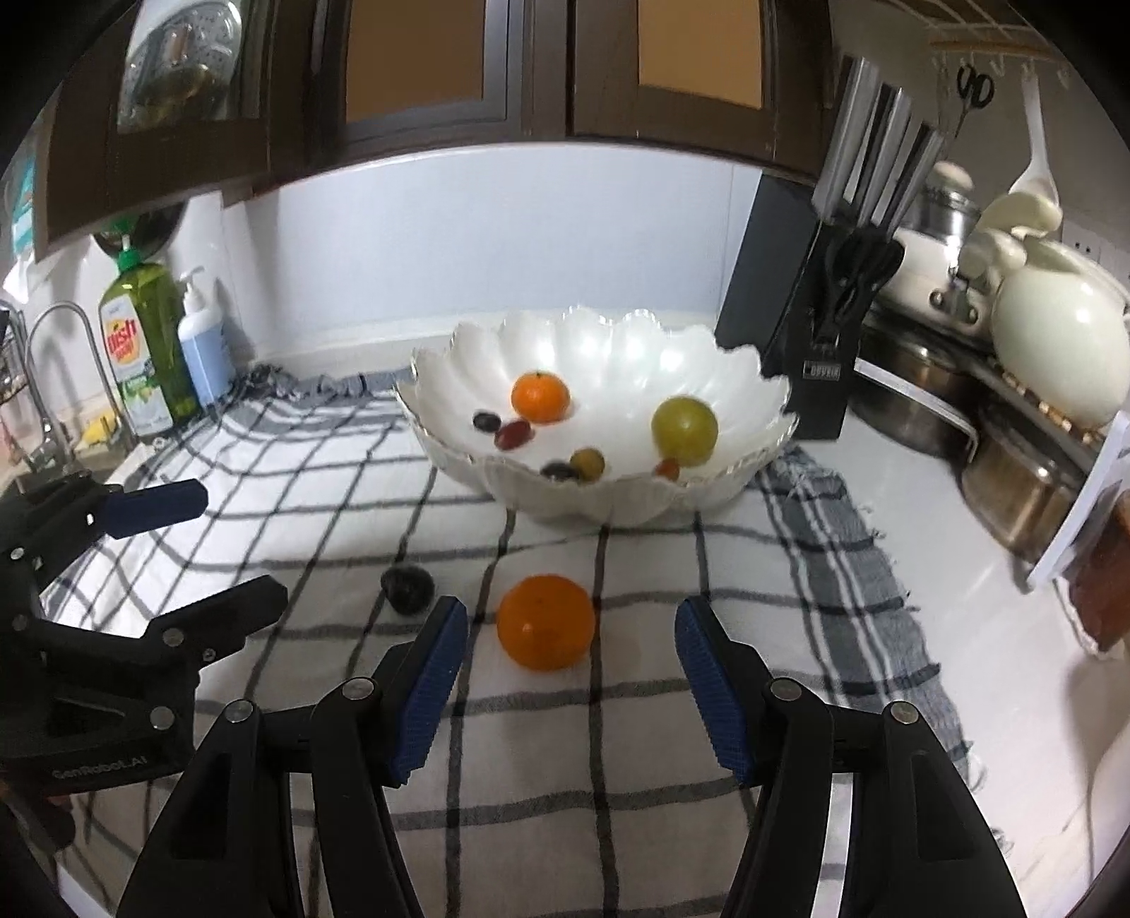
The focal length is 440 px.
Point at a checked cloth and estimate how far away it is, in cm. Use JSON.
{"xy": [578, 791], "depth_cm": 14.4}
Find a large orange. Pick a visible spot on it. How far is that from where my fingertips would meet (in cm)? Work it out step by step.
Where the fingertips would meet: pixel (574, 605), depth ≈ 12.9 cm
Large orange: pixel (547, 619), depth ≈ 18.0 cm
Ahead = object depth − fingertip depth = 18.0 − 12.9 = 5.1 cm
Right of the fingertips ≈ -1.1 cm
Down from the fingertips ≈ 2.1 cm
Distance = √(ahead² + right² + down²) = √(5.1² + (-1.1)² + 2.1²) = 5.6 cm
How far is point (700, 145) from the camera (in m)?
0.391
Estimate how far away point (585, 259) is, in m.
0.425
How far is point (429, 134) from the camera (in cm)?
41.2
